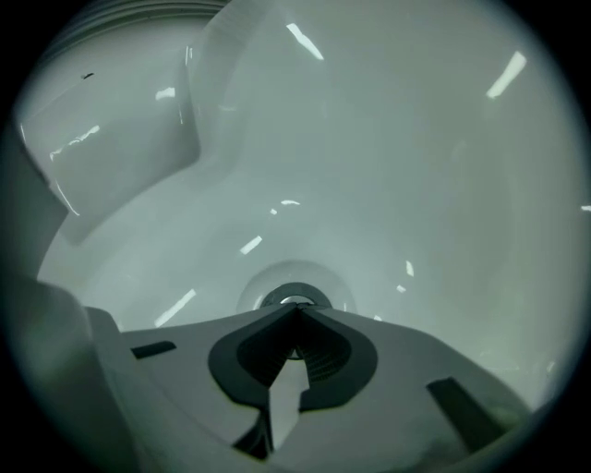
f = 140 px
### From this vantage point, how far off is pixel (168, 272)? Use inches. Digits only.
14.3

